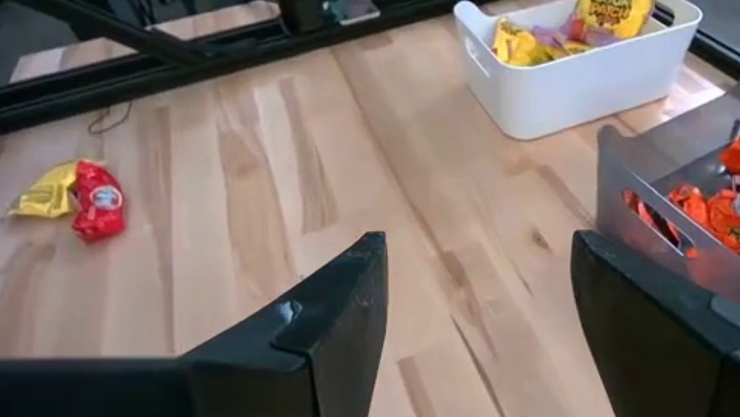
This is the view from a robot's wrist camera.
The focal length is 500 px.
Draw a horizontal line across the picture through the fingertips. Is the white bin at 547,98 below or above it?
Above.

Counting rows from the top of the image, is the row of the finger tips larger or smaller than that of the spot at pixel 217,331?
Smaller.

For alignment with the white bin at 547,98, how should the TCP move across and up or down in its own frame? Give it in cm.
Right by 7.4 cm, down by 3.1 cm.

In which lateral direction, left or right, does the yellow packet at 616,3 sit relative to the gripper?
Right.

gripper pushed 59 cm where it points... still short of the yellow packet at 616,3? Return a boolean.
False

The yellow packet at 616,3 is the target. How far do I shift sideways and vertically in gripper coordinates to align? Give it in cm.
Right by 14.4 cm, up by 4.2 cm.

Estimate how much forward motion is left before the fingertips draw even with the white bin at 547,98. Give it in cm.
31.2 cm.

